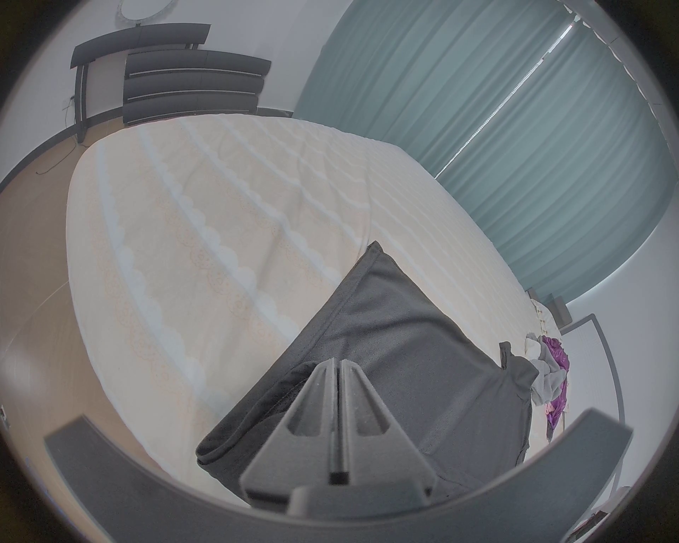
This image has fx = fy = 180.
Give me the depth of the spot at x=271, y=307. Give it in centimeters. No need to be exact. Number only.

15

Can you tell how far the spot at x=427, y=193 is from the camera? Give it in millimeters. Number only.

642

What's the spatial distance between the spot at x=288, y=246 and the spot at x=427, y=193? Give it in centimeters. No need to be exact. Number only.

66

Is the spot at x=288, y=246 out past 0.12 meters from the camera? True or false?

true

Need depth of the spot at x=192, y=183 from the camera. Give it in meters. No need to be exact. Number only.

0.17

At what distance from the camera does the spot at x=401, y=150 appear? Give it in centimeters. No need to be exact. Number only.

101

